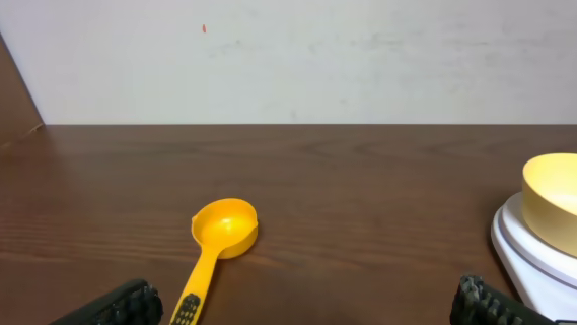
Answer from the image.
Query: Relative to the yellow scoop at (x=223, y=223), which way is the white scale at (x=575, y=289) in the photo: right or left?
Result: right
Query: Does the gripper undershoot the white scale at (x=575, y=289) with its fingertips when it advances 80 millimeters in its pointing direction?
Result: yep
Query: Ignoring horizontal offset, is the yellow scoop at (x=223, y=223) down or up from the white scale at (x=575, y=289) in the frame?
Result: up
